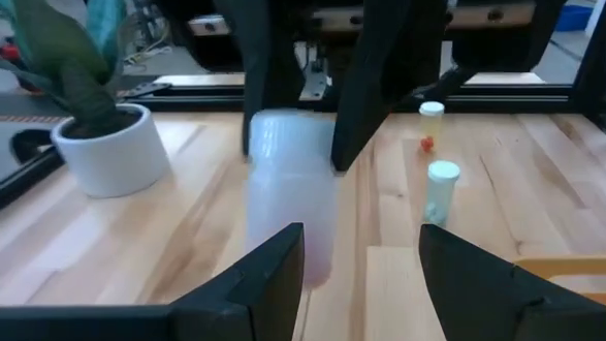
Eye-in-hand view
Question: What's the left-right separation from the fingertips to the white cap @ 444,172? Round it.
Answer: right 0.08 meters

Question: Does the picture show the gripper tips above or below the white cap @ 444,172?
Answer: below

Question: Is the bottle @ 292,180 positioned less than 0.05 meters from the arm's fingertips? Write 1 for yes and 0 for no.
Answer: 1

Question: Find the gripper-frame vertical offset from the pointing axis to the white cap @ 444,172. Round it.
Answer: down 0.04 meters

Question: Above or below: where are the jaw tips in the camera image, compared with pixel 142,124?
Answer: below

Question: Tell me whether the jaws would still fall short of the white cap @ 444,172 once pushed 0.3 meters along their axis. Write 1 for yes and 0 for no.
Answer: 0

